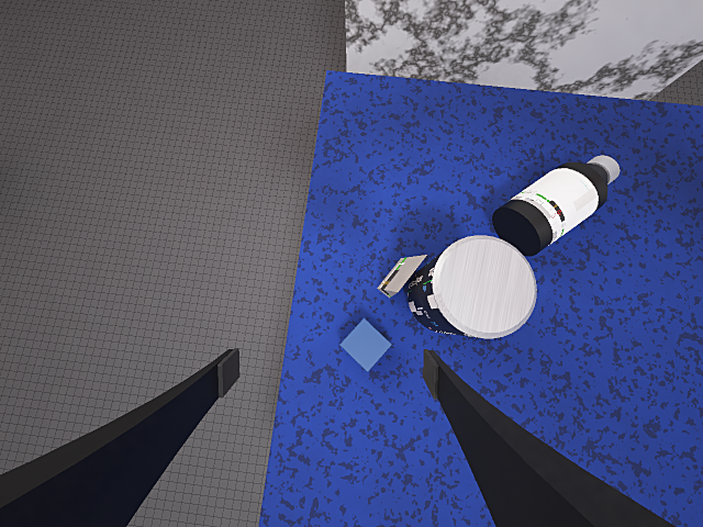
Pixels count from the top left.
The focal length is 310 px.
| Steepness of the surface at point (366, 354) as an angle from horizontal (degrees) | 0° |
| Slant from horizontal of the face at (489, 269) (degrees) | 0° |
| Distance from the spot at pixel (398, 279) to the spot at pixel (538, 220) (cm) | 14 cm |
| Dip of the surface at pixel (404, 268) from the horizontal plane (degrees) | 76° |
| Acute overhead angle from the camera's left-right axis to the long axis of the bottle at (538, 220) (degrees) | 35° |
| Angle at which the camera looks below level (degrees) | 79° |
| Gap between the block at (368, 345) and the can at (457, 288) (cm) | 4 cm |
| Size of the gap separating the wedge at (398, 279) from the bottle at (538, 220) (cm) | 10 cm |
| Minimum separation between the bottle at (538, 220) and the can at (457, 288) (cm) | 5 cm |
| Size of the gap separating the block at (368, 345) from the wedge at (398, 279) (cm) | 3 cm |
